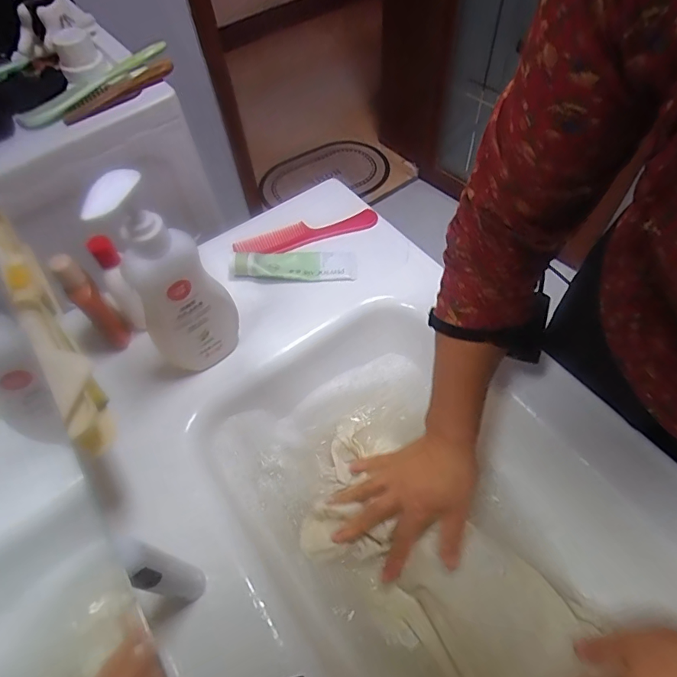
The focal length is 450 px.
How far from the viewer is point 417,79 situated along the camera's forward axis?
161.9 cm

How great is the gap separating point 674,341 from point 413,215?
56.10 inches

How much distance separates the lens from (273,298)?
59.8cm

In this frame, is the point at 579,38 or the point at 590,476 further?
the point at 590,476

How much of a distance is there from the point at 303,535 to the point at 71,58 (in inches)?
26.62

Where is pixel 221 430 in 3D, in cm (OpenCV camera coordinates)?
(-13.7, 10.8, 52.7)

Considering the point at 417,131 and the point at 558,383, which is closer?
the point at 558,383

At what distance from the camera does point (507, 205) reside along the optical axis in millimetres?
332

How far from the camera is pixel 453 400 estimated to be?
1.382 ft

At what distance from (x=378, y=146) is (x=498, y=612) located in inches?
72.72

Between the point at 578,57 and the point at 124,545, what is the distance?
0.51 m

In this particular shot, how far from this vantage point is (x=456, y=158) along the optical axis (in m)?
1.74

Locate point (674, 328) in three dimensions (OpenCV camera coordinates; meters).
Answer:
(0.268, -0.008, 0.359)

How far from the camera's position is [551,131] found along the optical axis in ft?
0.89

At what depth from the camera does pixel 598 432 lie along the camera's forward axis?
19.03 inches

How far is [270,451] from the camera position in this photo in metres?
0.55

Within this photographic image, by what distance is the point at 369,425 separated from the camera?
1.916 feet

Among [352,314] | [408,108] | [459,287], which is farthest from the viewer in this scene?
[408,108]

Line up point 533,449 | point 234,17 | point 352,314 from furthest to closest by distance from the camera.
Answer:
point 234,17 > point 352,314 > point 533,449

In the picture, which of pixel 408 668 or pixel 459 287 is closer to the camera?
pixel 459 287

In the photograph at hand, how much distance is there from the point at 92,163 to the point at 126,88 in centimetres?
10.9

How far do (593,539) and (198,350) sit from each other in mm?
464

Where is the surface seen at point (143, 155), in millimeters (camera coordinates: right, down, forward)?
(-259, -242, 595)
